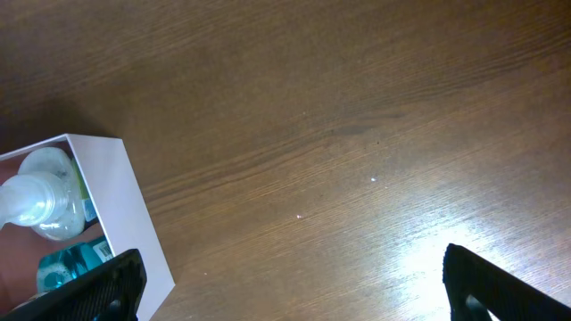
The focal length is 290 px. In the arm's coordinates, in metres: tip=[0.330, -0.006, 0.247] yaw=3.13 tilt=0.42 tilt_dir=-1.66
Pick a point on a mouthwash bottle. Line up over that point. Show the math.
Mouthwash bottle: pixel (68, 263)
Going straight down, the gripper lands at: (276, 187)
Offset right in the image ~ -0.170 m
Offset up in the image ~ -0.052 m
Image right, in the arm's axes = (cos(yaw), sin(yaw)) = (cos(3.13), sin(3.13)) = (-1.000, 0.012)
Image up, in the arm's axes = (-sin(yaw), cos(yaw)) = (-0.012, -1.000)
Move = offset right * image right + offset up * image up = -0.170 * (-1.000, 0.012) + (-0.052) * (-0.012, -1.000) = (0.171, 0.050) m
Target = tip + move = (0.330, -0.006) + (0.171, 0.050) = (0.501, 0.044) m
Length of the move = sqrt(0.171**2 + 0.050**2) = 0.178 m
Already lined up (within 0.02 m)? 0.178 >= 0.02, so no
